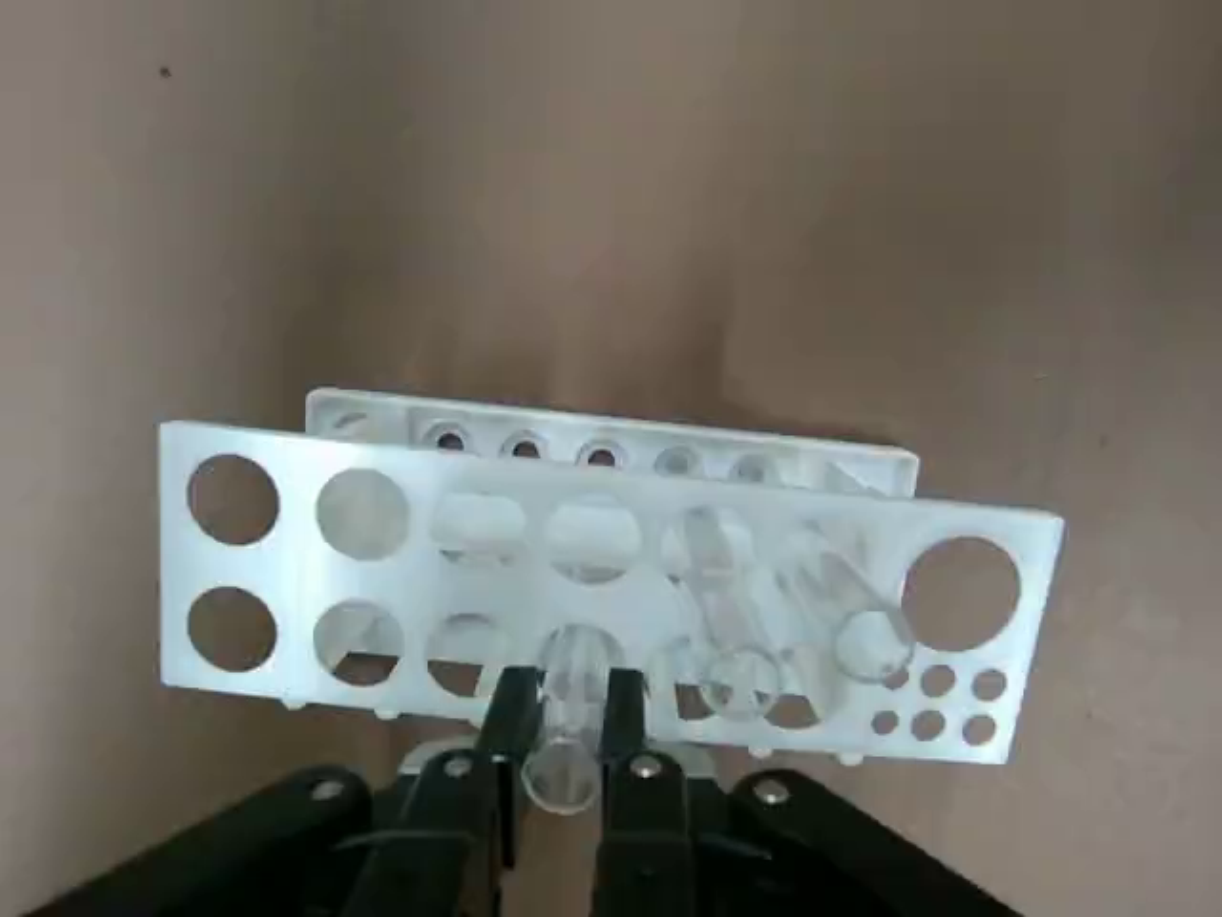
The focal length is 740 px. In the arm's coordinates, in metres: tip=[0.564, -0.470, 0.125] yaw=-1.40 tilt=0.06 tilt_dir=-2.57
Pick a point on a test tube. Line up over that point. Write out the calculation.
Test tube: pixel (566, 734)
Spot straight below the gripper: (575, 708)
Offset right in the picture ≈ -0.001 m
Offset up in the picture ≈ 0.008 m (as if seen from straight overhead; perspective puts the point's pixel below the landing spot)
Picture right, in the arm's axes = (cos(yaw), sin(yaw)) = (cos(-1.40), sin(-1.40)) = (0.170, -0.985)
Picture up, in the arm's axes = (-sin(yaw), cos(yaw)) = (0.985, 0.170)
Move = offset right * picture right + offset up * picture up = -0.001 * (0.170, -0.985) + 0.008 * (0.985, 0.170) = (0.008, 0.002) m
Target = tip + move = (0.564, -0.470) + (0.008, 0.002) = (0.572, -0.468) m
Distance to move = sqrt(0.008^2 + 0.002^2) = 0.008 m
Lined up to begin with (within 0.02 m)? 0.008 < 0.02, so yes
